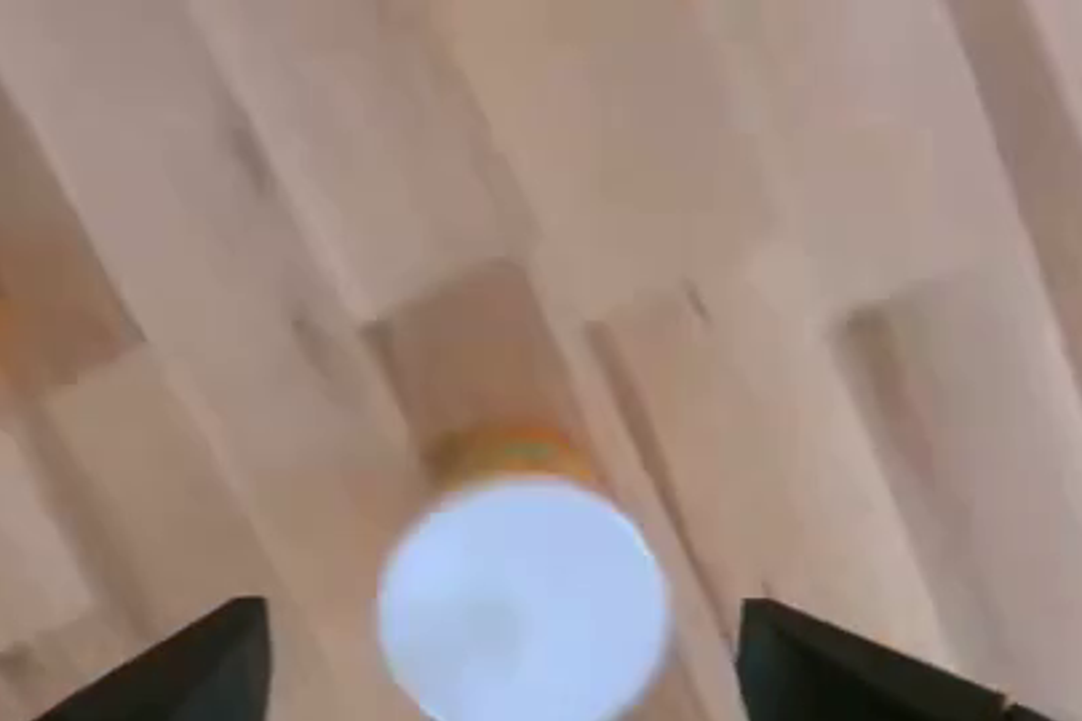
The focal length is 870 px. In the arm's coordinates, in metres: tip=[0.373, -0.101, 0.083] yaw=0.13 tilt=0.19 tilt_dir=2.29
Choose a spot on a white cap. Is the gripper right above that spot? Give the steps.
White cap: pixel (519, 612)
Where the gripper would land: (520, 572)
Error right in the picture ~ 0.000 m
Error up in the picture ~ -0.007 m
Picture right, in the arm's axes = (cos(yaw), sin(yaw)) = (cos(0.13), sin(0.13)) = (0.992, 0.130)
Picture up, in the arm's axes = (-sin(yaw), cos(yaw)) = (-0.130, 0.992)
Move = error right * picture right + error up * picture up = 0.000 * (0.992, 0.130) + (-0.007) * (-0.130, 0.992) = (0.001, -0.007) m
Goal = tip + move = (0.373, -0.101) + (0.001, -0.007) = (0.374, -0.108) m
Distance to move = sqrt(0.001**2 + (-0.007)**2) = 0.007 m
Lined up (within 0.02 m)? 0.007 < 0.02, so yes
